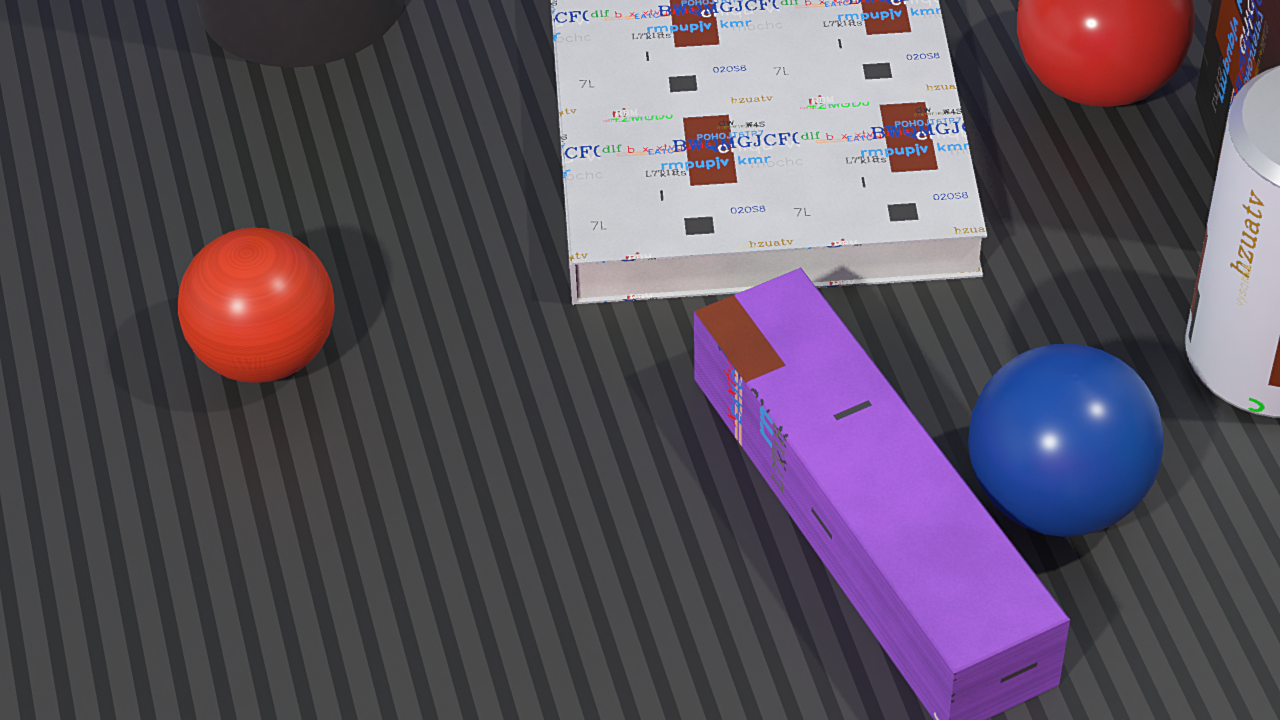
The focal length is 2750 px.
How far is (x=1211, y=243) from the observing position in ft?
3.156

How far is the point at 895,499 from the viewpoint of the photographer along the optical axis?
926 millimetres

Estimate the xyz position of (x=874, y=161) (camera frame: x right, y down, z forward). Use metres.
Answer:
(0.090, -0.076, 1.053)

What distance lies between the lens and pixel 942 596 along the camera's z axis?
900 mm

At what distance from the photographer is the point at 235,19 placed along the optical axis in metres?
1.115

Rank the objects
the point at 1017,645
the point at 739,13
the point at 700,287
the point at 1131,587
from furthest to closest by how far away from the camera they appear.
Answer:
the point at 739,13
the point at 700,287
the point at 1131,587
the point at 1017,645

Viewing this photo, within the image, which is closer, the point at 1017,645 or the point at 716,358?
the point at 1017,645

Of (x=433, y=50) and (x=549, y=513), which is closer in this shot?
(x=549, y=513)

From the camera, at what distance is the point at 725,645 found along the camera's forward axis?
938 millimetres

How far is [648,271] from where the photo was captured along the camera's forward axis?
1.032 meters

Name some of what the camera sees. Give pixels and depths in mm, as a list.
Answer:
- ball [1066,439]: 916 mm

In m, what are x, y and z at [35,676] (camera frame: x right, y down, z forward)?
(-0.206, 0.108, 0.936)

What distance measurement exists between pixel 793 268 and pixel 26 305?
0.958 ft

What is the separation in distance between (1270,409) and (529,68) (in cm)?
33.4

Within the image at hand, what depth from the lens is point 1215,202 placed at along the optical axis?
0.952m

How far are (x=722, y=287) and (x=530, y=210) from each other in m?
0.086

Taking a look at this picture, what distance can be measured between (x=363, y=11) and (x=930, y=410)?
0.970ft

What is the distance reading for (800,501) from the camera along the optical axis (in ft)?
3.136
